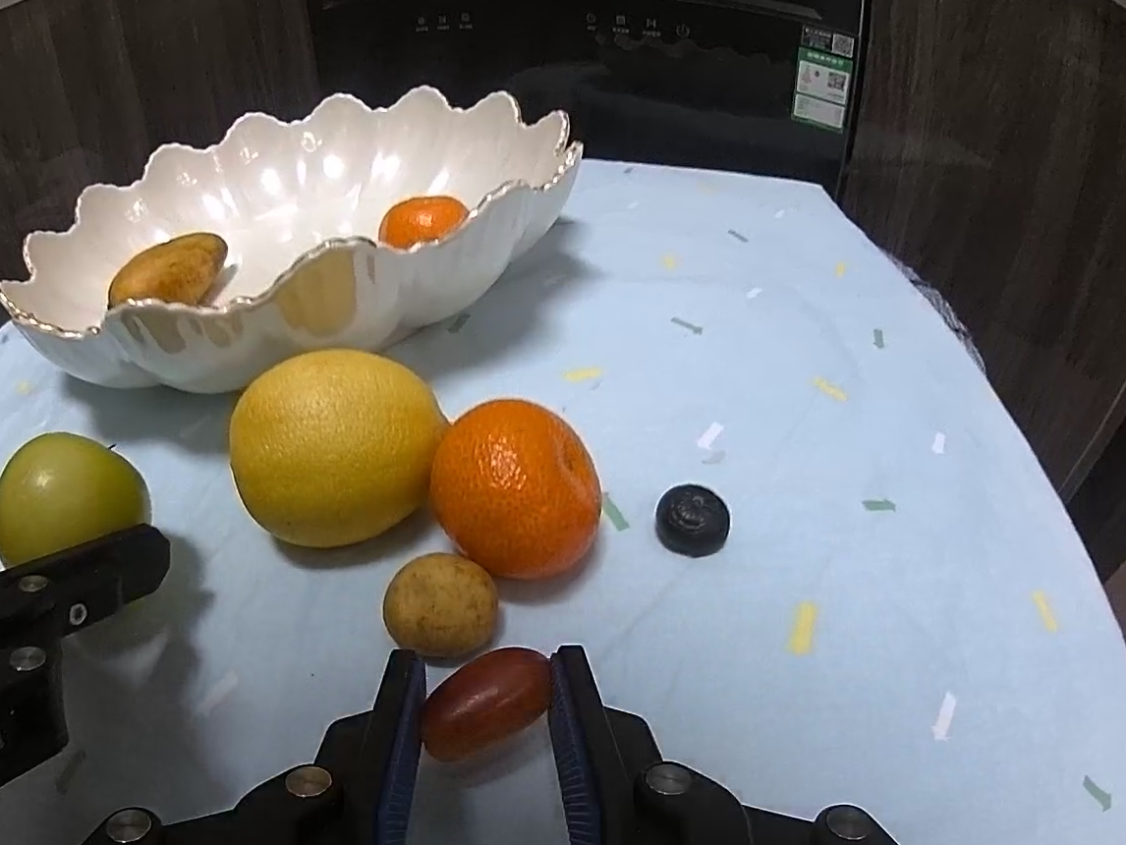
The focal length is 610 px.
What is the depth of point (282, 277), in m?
0.155
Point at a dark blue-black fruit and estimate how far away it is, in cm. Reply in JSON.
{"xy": [693, 519], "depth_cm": 15.7}
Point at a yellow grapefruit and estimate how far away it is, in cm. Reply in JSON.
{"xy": [334, 447], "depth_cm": 14.3}
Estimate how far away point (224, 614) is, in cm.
15.8
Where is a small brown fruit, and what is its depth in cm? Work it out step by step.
Pixel: (439, 604)
Opposite edges: (382, 606), (499, 606)
Apparent size = 499 − 382 = 117 px
Actual size ≈ 2.7 cm
Depth = focal length × actual size / apparent size = 610 × 2.7 / 117 = 14.1 cm
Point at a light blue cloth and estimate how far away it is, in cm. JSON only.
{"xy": [820, 381], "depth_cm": 20.6}
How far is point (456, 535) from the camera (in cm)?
14.7
